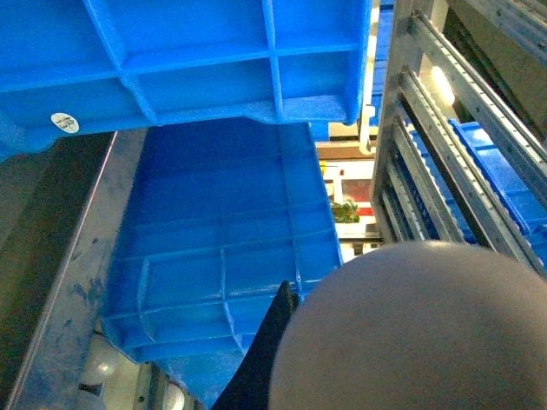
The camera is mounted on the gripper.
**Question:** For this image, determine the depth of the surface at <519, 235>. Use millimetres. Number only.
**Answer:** 590

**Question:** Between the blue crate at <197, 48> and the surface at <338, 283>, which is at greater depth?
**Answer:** blue crate at <197, 48>

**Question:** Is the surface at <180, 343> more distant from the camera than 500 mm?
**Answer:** No.

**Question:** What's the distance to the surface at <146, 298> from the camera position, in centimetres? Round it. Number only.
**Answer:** 23

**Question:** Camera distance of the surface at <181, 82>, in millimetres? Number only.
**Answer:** 128

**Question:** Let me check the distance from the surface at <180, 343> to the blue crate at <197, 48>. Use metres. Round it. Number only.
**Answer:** 0.22

